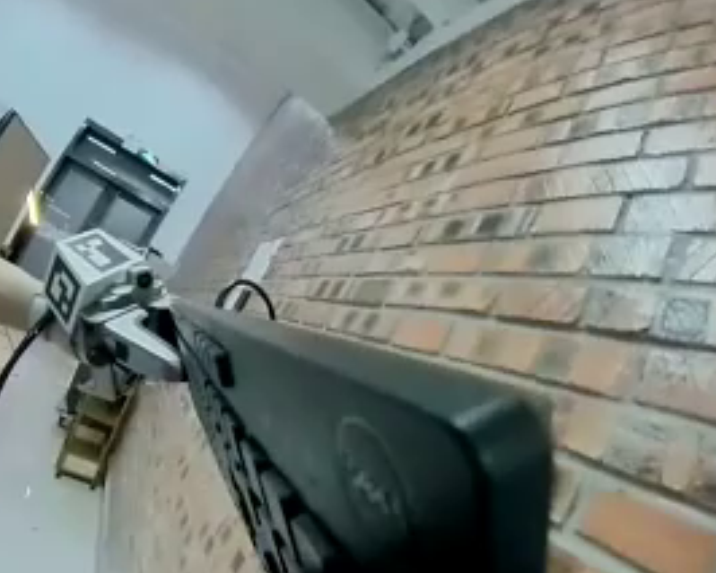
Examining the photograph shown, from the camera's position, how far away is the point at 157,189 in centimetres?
594.7

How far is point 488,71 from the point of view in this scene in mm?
934

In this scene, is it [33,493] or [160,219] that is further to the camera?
[160,219]

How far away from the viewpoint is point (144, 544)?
1067mm

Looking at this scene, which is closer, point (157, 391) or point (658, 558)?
point (658, 558)

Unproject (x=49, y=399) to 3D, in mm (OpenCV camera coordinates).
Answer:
(-2728, 855, 3059)

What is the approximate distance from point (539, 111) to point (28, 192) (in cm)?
339.5

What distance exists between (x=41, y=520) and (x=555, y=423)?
2.453m

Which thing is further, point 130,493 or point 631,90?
point 130,493

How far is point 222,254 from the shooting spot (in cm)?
247.6

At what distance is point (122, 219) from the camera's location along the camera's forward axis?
5.782 metres

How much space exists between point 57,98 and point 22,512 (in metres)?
5.879

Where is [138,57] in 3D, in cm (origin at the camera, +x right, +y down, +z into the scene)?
(-321.2, -349.3, 560.7)

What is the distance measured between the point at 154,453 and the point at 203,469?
0.680 m

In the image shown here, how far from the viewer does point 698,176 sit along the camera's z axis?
0.358 m

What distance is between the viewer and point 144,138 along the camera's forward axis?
18.914 feet

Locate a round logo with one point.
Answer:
(380, 482)

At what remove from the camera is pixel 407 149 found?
1019 millimetres
